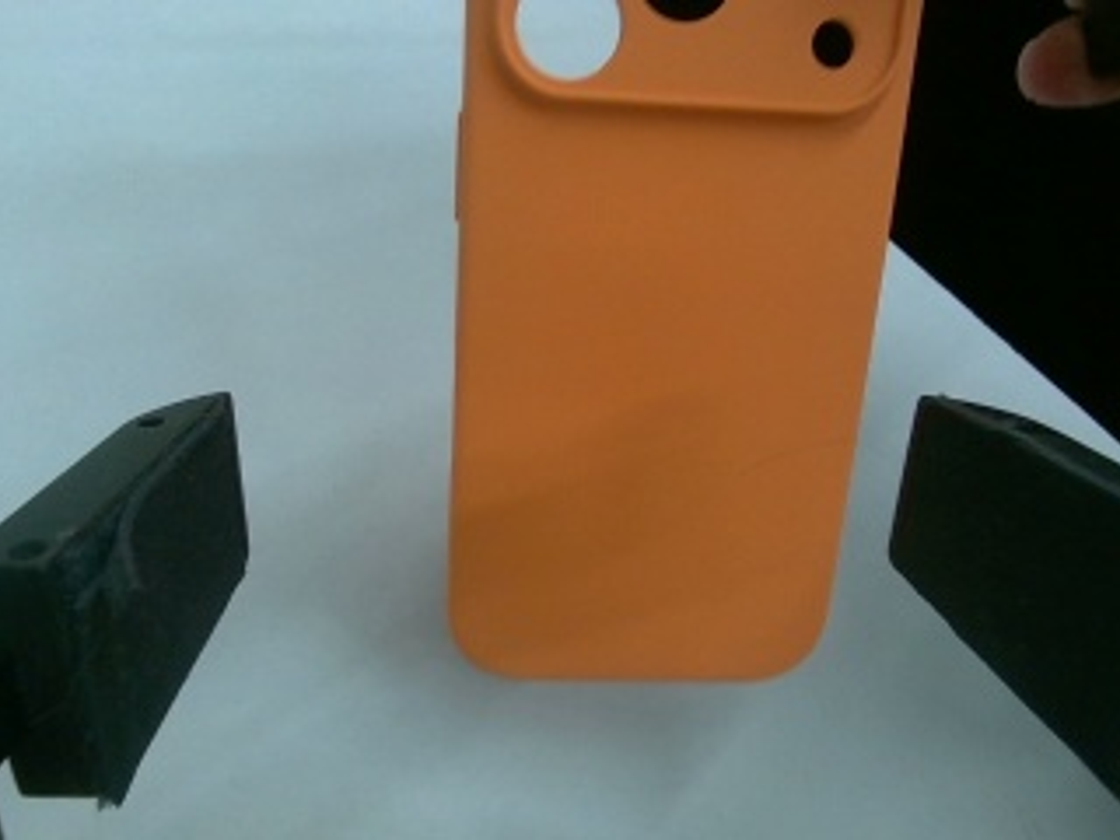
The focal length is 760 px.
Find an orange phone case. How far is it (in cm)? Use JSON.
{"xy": [677, 183], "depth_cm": 12.6}
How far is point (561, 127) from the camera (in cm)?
12.3
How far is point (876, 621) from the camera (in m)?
0.243
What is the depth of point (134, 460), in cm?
7.8
